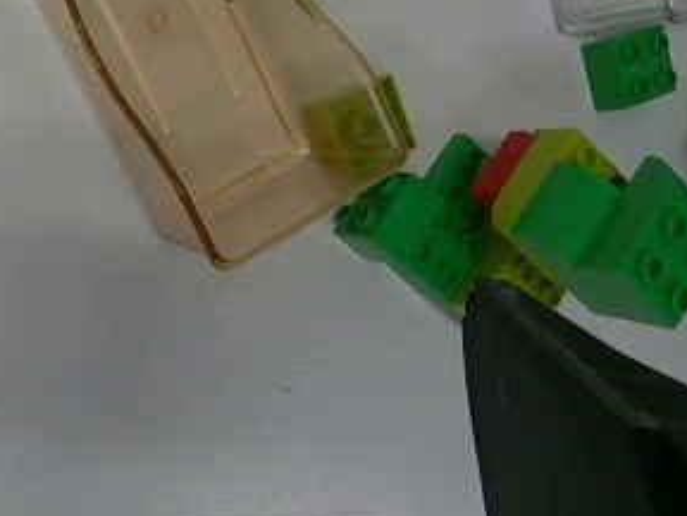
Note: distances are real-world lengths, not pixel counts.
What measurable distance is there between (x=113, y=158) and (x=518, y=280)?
0.165 metres

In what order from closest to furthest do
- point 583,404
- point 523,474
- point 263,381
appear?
point 583,404 → point 523,474 → point 263,381

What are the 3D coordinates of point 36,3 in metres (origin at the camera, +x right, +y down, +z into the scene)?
(-0.109, -0.091, 0.320)

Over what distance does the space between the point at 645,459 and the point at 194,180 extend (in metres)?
0.286

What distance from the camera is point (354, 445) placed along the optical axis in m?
0.398

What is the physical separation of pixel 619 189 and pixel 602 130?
0.126 meters

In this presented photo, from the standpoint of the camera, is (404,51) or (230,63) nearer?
(230,63)

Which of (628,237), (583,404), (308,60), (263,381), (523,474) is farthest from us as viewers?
(263,381)

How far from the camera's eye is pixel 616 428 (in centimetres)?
9.0

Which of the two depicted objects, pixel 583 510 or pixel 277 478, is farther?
pixel 277 478

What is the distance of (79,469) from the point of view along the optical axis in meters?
0.343

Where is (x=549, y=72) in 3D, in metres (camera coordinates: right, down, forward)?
(0.091, -0.083, 0.429)

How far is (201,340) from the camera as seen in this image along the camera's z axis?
361 mm

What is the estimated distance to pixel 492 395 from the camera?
0.430 ft

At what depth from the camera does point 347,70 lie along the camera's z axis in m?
0.328

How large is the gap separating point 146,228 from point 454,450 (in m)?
0.170

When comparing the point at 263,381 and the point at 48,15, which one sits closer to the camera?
the point at 48,15

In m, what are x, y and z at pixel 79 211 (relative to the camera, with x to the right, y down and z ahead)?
(-0.096, -0.017, 0.334)

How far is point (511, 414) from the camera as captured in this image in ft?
0.400

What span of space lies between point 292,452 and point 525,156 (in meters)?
0.148

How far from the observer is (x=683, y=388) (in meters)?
0.104

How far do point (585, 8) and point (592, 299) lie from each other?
0.162m

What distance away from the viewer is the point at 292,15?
334 mm
